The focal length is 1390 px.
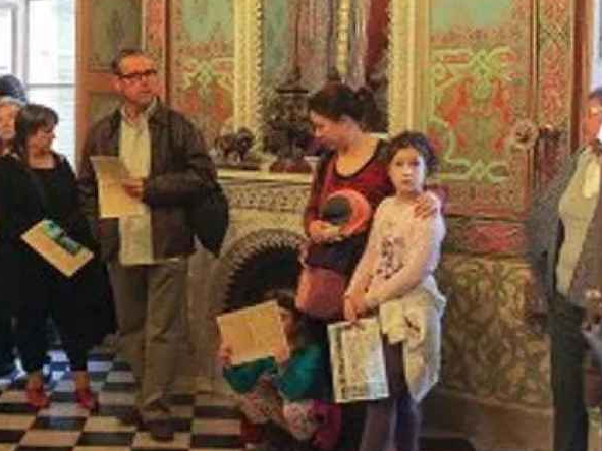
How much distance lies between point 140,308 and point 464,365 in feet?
4.82

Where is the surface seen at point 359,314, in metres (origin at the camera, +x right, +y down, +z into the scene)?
(0.21, 0.33, 5.13)

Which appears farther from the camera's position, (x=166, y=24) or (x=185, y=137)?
(x=166, y=24)

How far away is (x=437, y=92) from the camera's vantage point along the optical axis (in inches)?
248

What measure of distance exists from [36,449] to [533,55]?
8.74ft

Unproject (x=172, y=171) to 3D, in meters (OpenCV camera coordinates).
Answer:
(-0.56, -0.23, 5.99)

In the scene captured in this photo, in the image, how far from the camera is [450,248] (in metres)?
6.26

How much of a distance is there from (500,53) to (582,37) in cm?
43

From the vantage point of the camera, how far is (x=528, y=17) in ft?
19.2

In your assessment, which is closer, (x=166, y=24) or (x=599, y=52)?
(x=599, y=52)

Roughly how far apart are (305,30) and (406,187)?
253 centimetres

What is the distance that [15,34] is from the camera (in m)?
9.59

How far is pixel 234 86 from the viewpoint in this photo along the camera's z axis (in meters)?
7.26

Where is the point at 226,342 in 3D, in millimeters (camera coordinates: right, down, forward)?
(-297, 465, 5506)

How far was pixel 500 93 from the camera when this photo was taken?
19.7ft

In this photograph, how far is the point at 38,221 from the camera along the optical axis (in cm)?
628

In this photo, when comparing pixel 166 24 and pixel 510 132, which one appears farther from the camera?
pixel 166 24

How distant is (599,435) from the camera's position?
5.82 meters

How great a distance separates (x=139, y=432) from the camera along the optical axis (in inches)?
244

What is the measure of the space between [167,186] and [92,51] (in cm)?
245

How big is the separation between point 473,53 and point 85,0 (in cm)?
282
